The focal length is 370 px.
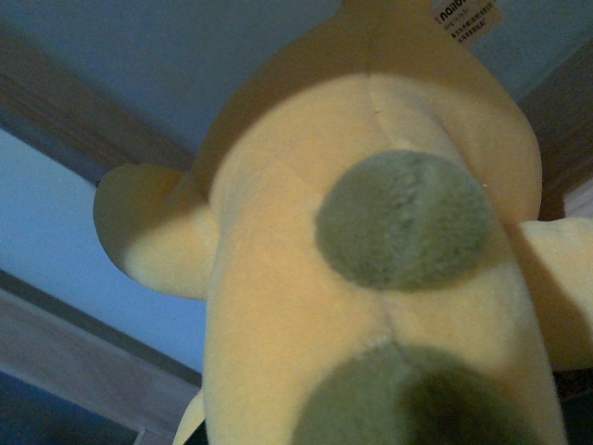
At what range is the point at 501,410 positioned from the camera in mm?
75

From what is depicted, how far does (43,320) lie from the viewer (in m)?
0.408

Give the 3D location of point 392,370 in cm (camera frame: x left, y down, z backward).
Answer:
(-2.0, 3.0, -7.7)

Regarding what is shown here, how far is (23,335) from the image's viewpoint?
1.287 feet

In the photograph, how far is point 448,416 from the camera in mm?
71

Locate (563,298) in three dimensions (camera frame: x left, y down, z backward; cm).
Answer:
(-6.9, 1.9, -9.4)

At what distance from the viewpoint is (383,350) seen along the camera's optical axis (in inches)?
3.12

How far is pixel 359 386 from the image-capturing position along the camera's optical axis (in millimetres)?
77

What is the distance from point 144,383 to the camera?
42.7 cm

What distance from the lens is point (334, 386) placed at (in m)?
0.079

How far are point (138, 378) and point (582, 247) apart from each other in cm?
45.3

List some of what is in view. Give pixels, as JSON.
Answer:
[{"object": "plush toy", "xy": [307, 278]}, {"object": "white paper tag", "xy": [468, 19]}]

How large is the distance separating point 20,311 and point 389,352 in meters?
0.461
